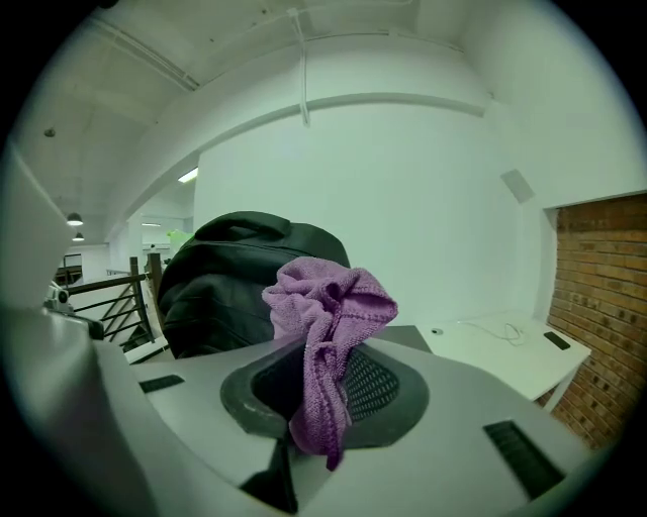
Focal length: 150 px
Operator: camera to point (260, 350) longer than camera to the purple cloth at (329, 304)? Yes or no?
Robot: No.
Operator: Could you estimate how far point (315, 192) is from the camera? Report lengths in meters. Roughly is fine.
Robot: Around 0.81 m.
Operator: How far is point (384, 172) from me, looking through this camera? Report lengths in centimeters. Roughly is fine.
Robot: Around 73 cm.
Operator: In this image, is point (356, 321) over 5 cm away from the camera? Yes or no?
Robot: Yes.
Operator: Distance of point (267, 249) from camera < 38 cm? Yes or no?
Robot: Yes.
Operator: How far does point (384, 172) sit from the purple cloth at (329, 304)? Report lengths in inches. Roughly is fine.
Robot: Around 34 in.
